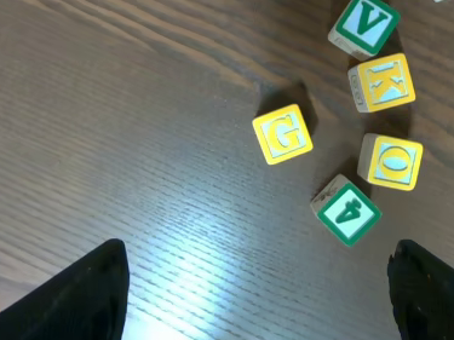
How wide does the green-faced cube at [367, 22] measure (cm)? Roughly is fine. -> 3 cm
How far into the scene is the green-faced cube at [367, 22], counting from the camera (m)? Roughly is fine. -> 0.24 m
